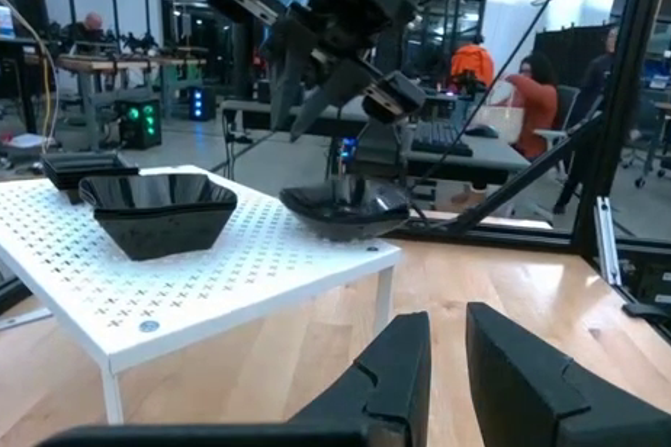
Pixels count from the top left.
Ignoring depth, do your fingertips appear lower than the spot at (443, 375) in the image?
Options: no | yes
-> no
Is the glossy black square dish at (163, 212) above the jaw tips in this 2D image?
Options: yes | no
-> yes
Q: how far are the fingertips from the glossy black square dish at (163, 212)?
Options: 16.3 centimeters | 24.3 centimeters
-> 24.3 centimeters
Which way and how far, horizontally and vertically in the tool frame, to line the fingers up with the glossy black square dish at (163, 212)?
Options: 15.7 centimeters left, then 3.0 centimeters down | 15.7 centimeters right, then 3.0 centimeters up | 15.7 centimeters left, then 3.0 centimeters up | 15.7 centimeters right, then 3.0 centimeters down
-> 15.7 centimeters left, then 3.0 centimeters down
